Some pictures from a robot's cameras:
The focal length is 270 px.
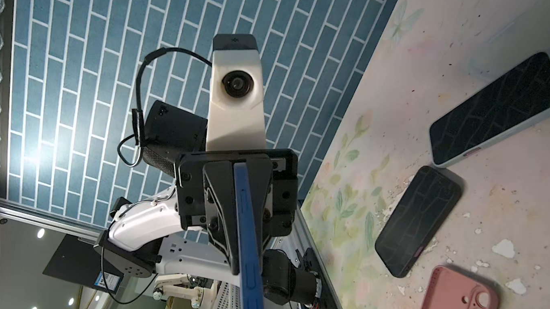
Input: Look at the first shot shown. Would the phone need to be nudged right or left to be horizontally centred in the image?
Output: left
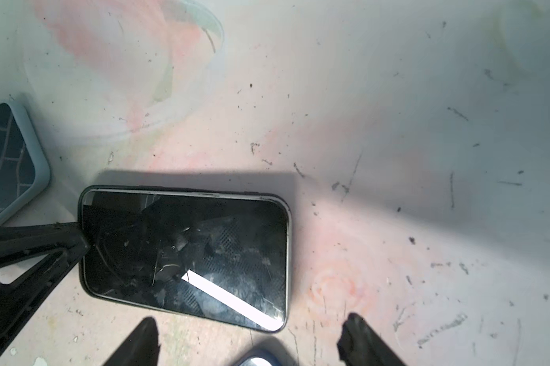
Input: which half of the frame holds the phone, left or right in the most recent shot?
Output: left
